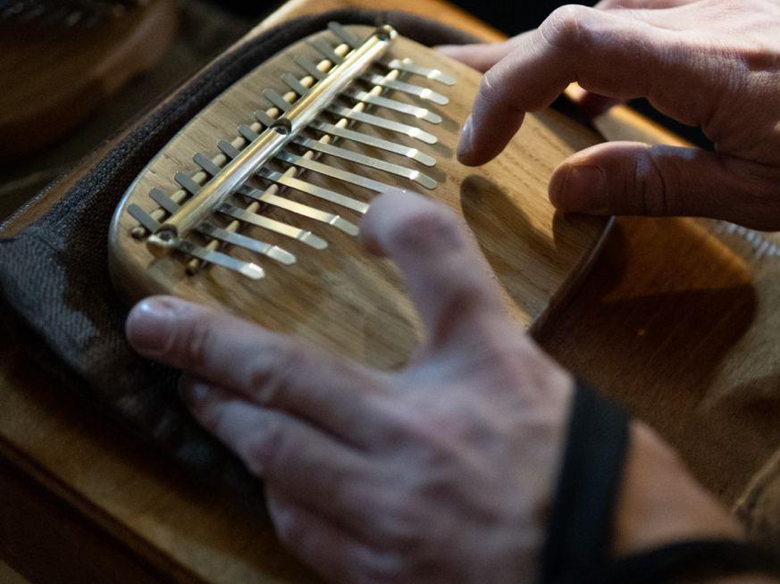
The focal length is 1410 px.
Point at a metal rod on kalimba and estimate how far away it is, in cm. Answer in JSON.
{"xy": [269, 143], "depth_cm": 47.3}
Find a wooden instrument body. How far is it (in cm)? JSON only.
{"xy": [343, 269], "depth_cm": 44.9}
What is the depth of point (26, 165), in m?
0.57
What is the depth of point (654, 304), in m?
0.51
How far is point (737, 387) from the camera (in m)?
0.49
